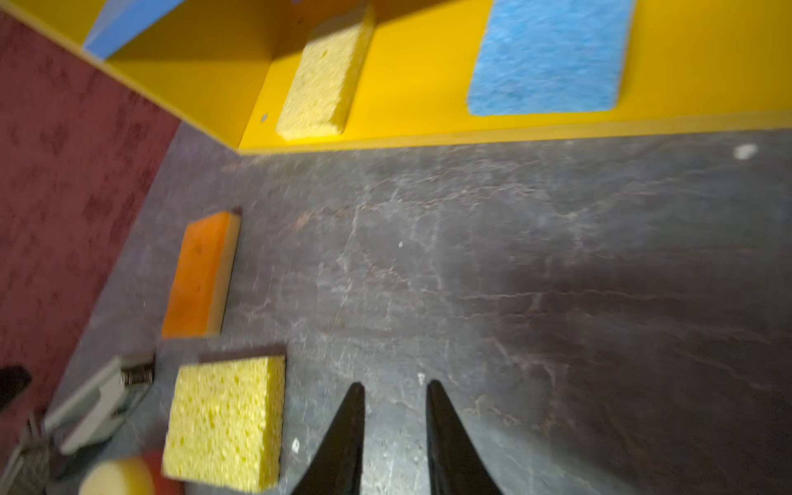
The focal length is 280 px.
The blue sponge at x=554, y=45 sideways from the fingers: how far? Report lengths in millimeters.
Right by 90 millimeters
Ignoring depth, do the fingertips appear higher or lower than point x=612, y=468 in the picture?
Higher
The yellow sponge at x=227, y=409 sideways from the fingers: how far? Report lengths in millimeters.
Left by 124 millimeters
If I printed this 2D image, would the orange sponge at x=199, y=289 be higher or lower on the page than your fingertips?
Higher
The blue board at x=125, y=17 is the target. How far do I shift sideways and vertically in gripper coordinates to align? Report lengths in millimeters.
Left by 168 millimeters / up by 128 millimeters
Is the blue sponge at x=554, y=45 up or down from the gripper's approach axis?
Up
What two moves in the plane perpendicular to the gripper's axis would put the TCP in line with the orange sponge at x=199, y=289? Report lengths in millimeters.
Left by 185 millimeters / down by 69 millimeters
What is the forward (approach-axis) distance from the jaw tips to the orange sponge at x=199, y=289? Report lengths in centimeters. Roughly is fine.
16 centimeters
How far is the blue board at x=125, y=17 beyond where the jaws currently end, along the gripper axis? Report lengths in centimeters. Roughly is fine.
15 centimeters
